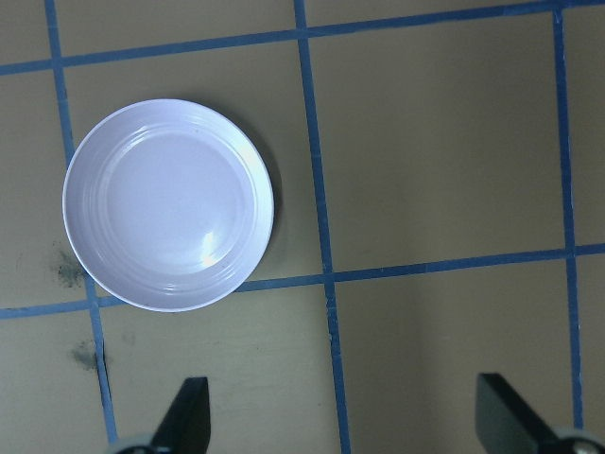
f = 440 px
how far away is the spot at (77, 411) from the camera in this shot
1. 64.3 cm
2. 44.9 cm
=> 2.
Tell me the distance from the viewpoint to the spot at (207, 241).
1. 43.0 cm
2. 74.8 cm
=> 1.
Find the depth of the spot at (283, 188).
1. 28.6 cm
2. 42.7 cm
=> 2.
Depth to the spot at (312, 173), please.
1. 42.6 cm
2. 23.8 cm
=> 1.
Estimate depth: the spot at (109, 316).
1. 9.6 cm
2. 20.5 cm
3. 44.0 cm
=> 3.
